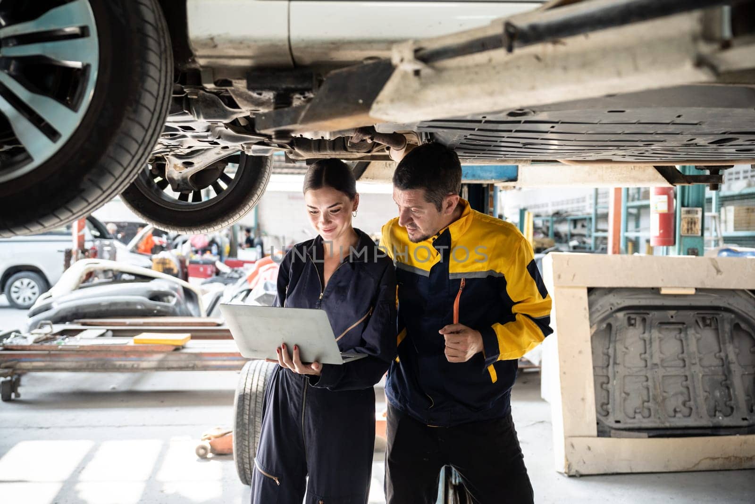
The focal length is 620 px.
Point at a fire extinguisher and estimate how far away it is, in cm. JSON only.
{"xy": [663, 217], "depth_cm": 415.5}
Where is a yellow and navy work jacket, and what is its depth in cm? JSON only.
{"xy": [466, 297], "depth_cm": 184.8}
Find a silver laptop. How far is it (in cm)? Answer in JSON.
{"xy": [287, 331], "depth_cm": 164.9}
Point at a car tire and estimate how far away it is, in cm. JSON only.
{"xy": [202, 210], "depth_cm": 268.0}
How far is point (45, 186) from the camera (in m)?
1.42
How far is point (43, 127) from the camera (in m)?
1.44
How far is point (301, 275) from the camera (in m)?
1.90
